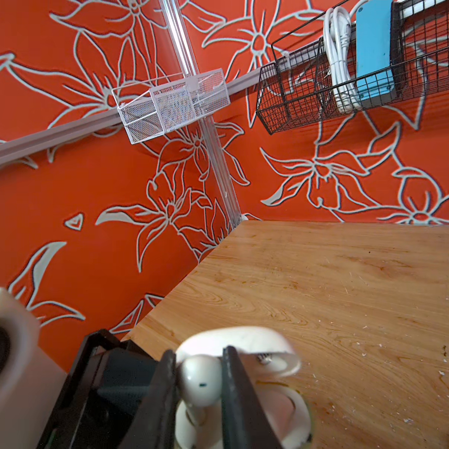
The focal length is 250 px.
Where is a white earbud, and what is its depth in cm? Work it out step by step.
Pixel: (199, 370)
Edges: (199, 354), (199, 424)
Span in the image = 424 − 354 = 70 px
Physical span ≈ 2.1 cm
Distance from the camera = focal length × physical span ÷ span in the image = 250 × 2.1 ÷ 70 = 7.5 cm
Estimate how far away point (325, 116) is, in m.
0.474
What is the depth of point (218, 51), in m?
0.693
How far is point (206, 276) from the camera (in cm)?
66.3
